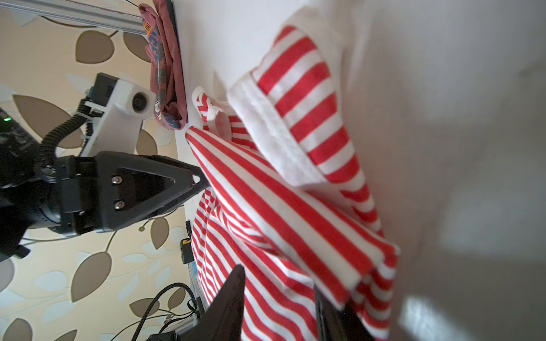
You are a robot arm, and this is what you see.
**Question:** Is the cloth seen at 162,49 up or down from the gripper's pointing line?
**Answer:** up

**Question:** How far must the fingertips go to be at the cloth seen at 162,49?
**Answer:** 0.42 m

